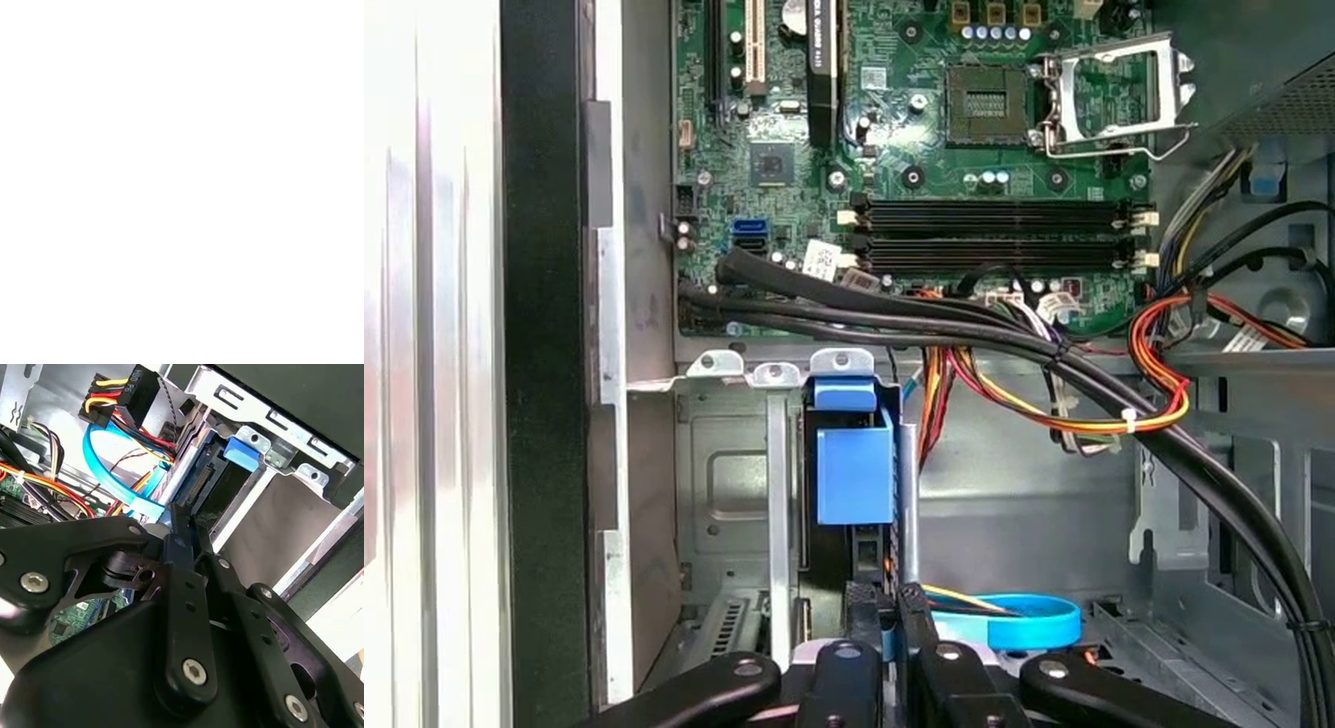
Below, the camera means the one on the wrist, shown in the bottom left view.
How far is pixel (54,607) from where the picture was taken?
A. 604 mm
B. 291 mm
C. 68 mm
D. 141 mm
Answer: C
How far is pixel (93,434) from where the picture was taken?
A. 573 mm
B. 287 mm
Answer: B
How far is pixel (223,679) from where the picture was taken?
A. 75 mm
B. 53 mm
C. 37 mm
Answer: A
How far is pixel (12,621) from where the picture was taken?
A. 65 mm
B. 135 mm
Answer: A
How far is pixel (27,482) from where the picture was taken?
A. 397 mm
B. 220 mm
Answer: B
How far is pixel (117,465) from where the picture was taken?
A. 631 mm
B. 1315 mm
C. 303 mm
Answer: C
